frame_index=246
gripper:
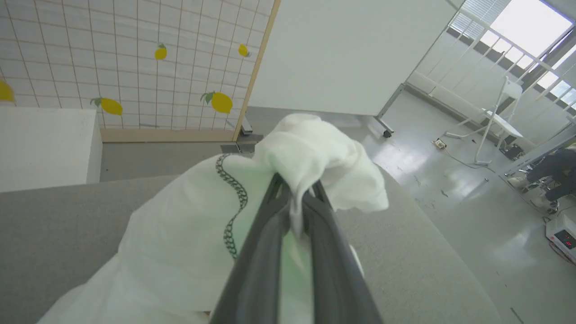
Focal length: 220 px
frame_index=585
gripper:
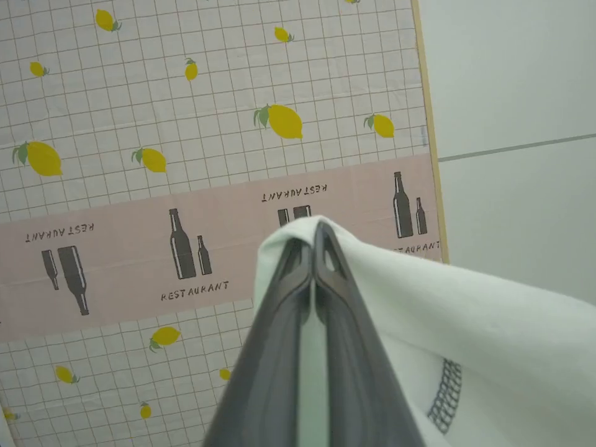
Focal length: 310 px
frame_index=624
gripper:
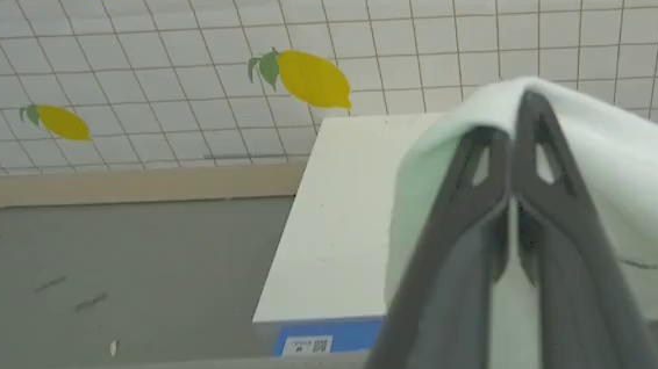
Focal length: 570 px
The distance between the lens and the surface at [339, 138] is 0.745 meters.
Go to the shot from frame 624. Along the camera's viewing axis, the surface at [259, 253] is 0.823 meters out.
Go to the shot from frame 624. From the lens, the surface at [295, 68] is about 0.720 meters away.
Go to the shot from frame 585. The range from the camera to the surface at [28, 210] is 0.722 meters.
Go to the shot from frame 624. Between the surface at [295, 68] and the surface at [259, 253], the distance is 0.255 meters.
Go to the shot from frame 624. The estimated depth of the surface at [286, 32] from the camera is 0.686 meters.
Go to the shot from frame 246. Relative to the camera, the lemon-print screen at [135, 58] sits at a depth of 0.596 meters.
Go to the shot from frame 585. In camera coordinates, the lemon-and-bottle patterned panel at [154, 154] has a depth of 0.741 meters.
